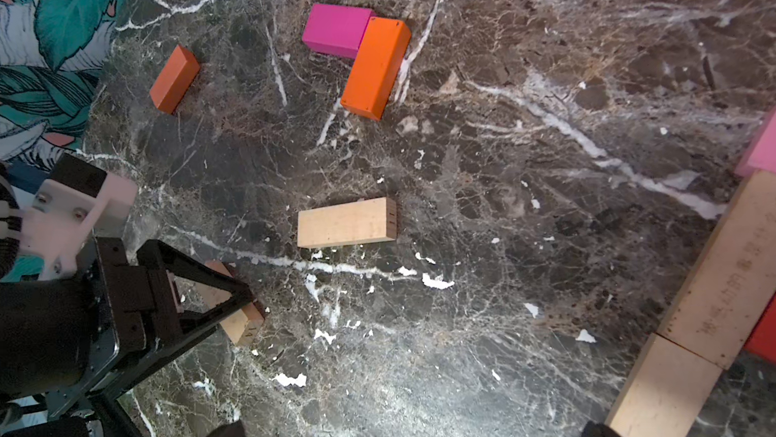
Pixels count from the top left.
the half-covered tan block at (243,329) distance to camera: 265 mm
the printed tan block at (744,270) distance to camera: 139 mm
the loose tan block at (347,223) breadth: 27 mm
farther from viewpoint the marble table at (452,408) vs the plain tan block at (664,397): The marble table
